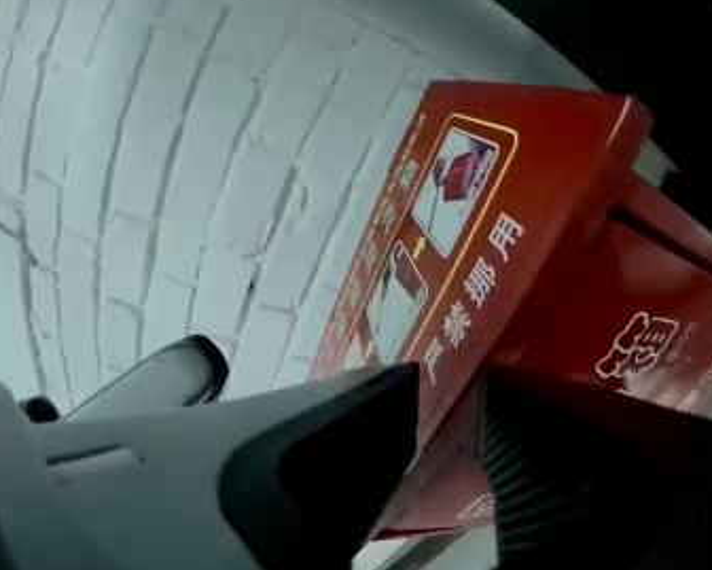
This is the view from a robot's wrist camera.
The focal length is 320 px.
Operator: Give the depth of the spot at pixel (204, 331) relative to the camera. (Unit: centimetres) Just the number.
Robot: 43.3
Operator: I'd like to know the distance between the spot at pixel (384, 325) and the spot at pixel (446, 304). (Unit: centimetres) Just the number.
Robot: 6.9
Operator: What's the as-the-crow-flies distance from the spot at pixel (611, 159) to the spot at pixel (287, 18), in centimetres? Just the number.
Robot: 31.7
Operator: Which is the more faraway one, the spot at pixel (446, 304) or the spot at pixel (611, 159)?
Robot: spot at pixel (446, 304)
